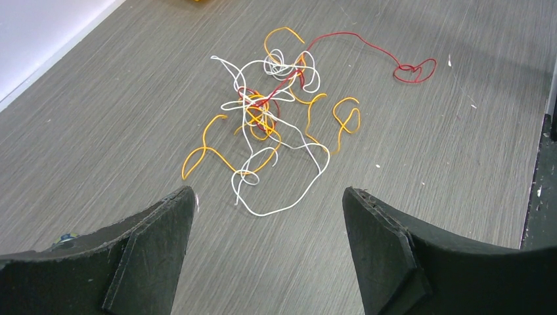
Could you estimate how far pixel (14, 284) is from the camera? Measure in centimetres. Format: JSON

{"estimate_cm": 4.7}

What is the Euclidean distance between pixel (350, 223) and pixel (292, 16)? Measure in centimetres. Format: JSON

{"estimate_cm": 45.4}

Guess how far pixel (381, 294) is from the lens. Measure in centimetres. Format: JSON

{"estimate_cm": 10.0}

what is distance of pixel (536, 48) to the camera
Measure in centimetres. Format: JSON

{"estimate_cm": 47.1}

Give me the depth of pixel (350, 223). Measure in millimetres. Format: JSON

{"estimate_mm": 139}

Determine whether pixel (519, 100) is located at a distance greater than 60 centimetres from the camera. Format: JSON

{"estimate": false}

